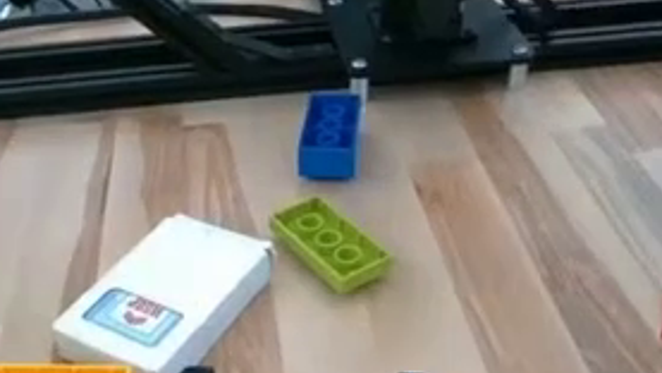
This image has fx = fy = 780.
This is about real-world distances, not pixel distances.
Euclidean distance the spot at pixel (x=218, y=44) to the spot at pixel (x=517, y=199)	0.220 m
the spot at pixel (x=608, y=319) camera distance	0.371 m
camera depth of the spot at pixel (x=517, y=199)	0.448 m
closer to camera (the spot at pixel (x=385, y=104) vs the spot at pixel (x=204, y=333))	the spot at pixel (x=204, y=333)
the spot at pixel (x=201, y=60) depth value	0.534 m
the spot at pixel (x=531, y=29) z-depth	0.576 m
